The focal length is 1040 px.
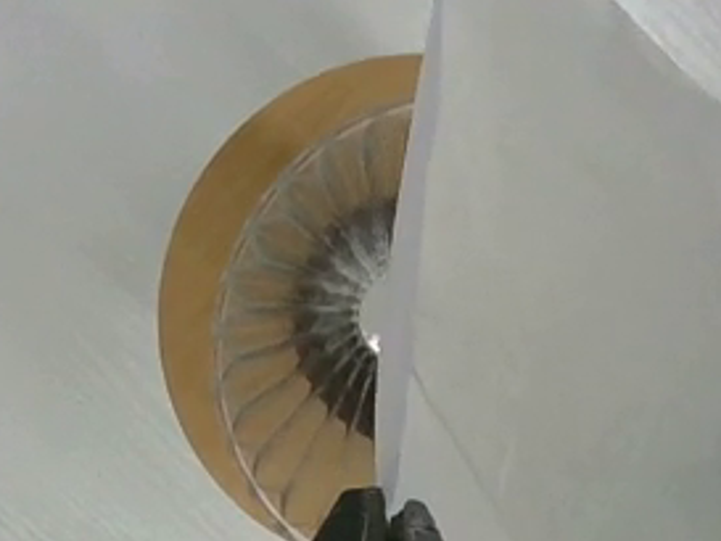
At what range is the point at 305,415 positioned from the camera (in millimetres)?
236

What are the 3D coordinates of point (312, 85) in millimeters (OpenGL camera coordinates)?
(-10, 39, -231)

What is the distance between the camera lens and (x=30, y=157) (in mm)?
361

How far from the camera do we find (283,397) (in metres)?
0.235

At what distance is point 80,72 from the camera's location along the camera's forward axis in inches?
14.23

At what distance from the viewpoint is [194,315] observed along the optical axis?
0.757 feet

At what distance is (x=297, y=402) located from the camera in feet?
0.771

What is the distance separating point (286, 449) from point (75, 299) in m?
0.158

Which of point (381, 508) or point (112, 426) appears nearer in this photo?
point (381, 508)

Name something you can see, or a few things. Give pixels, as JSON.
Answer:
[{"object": "coffee filter", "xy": [627, 344]}]

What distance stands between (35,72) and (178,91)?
0.048 m

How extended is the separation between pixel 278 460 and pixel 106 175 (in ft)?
0.542

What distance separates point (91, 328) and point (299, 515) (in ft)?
0.518

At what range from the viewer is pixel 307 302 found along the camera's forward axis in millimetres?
234

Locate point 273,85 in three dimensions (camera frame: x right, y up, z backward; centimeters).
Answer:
(-3.0, 6.4, -37.1)

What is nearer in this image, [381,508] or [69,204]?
[381,508]

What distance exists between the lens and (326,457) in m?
0.237

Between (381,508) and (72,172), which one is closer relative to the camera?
(381,508)
